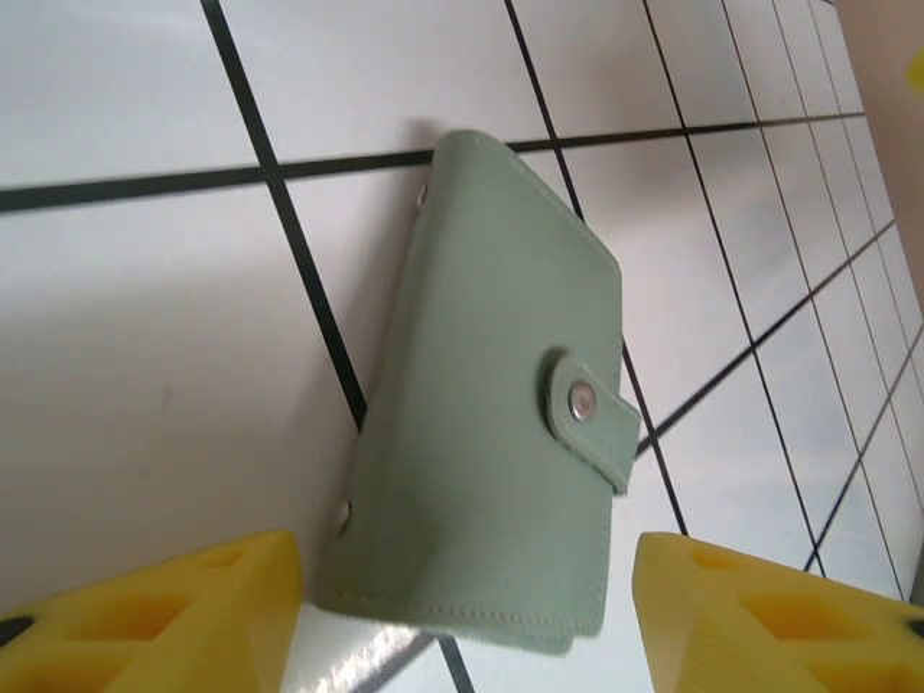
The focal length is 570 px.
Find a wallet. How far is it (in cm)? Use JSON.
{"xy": [495, 448], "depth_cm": 12.1}
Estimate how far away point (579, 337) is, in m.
0.147
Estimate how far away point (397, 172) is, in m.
0.136
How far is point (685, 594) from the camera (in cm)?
7.4
